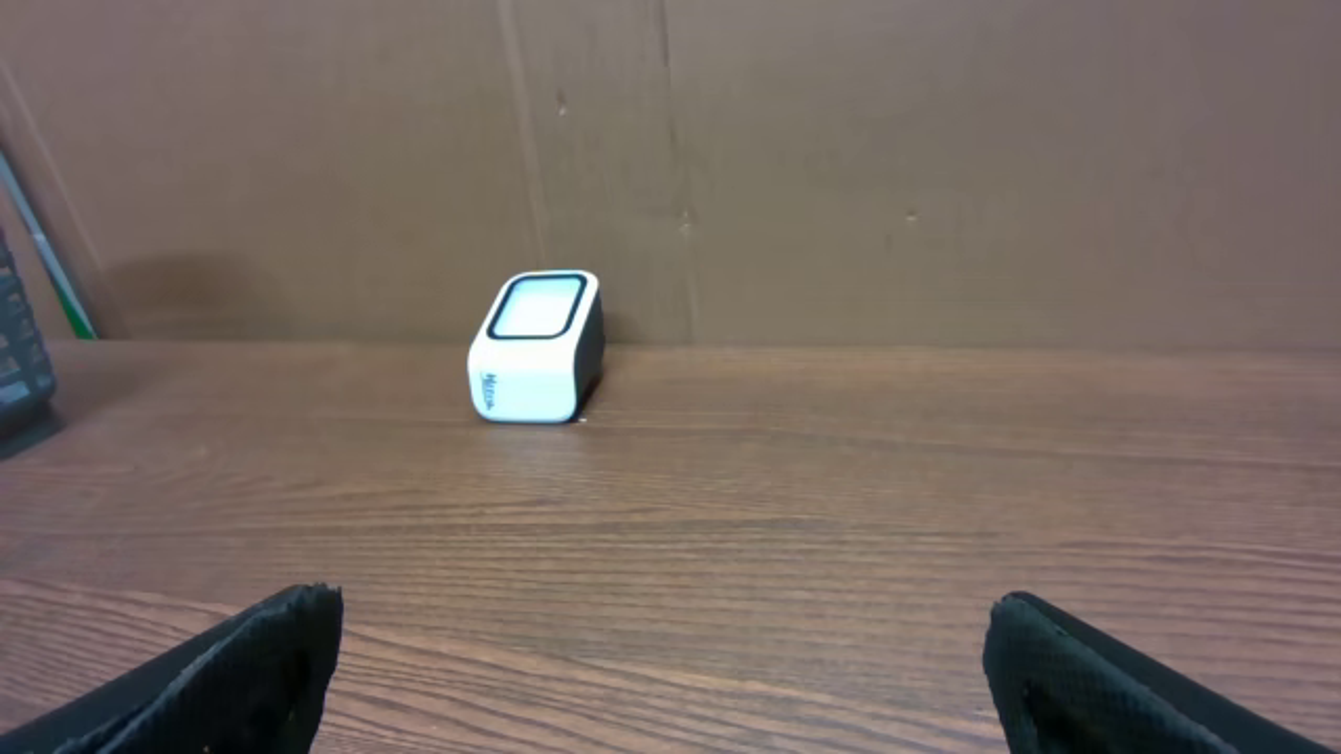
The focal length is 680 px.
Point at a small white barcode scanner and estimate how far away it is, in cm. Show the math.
Position in the image: (537, 348)
Edges: (472, 346), (604, 346)
Size in pixels = 604 - 472 = 132 px
Real size ≈ 10.7 cm
Depth = focal length * real size / size in pixels = 680 * 10.7 / 132 = 55.1 cm
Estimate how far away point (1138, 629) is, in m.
0.304
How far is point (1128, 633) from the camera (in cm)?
30.3
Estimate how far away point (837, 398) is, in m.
0.525
